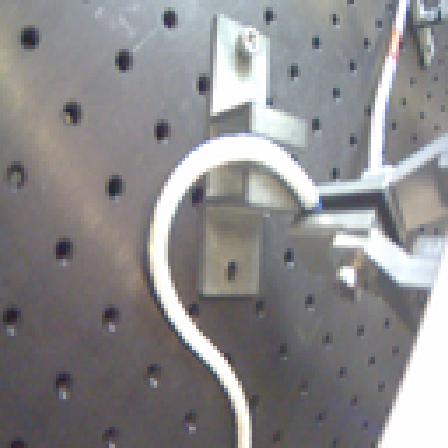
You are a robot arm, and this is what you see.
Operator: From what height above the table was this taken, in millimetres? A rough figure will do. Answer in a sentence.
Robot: The camera is at 123 millimeters.
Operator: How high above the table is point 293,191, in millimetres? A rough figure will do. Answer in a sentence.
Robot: Its height is 30 millimeters.
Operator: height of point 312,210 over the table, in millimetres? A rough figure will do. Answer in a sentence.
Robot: Its height is 36 millimeters.
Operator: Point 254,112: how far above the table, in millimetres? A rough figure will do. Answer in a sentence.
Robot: Its height is 28 millimeters.
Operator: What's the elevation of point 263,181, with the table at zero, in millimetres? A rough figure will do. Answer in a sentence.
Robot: It's 28 millimeters up.
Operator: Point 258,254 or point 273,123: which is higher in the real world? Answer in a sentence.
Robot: Point 273,123 is higher.
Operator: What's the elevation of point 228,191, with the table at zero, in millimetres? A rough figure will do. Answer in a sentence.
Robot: It's 16 millimeters up.
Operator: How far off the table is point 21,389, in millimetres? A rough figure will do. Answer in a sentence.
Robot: Its height is 0 millimeters.
